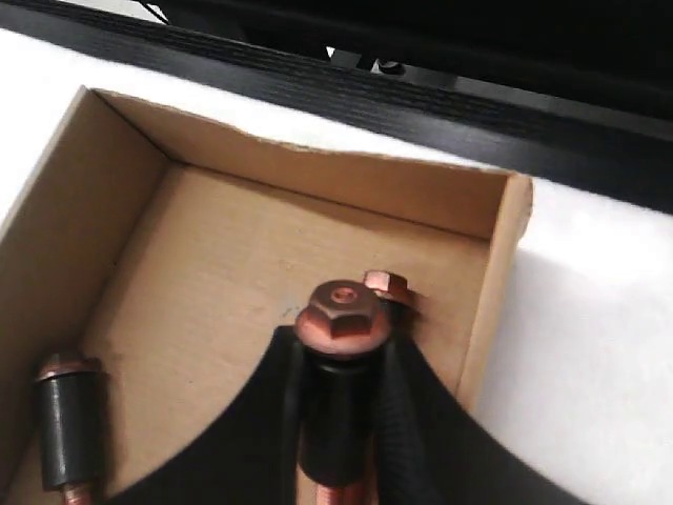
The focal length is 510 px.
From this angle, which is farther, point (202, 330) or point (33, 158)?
point (33, 158)

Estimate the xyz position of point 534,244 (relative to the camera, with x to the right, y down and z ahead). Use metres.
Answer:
(0.068, 0.005, 0.184)

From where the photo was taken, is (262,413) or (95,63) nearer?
(262,413)

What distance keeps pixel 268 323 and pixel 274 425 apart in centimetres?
11.4

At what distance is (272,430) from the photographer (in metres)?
0.080

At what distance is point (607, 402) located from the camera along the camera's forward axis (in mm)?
160

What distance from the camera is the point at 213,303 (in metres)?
0.203

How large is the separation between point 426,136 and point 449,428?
15.2 centimetres

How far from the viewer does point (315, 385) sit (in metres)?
0.111

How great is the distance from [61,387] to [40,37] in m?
0.208

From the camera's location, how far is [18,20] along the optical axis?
0.299m

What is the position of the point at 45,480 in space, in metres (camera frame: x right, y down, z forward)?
(-0.103, 0.086, 0.179)

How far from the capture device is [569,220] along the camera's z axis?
184 millimetres

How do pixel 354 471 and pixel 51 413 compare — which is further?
pixel 51 413

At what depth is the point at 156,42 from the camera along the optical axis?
26.4 cm

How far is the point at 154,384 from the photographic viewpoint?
0.196m

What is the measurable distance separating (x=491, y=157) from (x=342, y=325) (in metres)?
0.127

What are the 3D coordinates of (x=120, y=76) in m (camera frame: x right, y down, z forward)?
(-0.113, -0.078, 0.263)

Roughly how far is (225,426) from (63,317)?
15.2cm

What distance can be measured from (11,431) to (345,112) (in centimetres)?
18.1

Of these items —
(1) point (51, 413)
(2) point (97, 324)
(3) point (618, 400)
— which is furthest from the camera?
(2) point (97, 324)

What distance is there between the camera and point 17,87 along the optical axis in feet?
0.884

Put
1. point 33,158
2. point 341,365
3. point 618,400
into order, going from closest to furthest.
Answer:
1. point 341,365
2. point 618,400
3. point 33,158
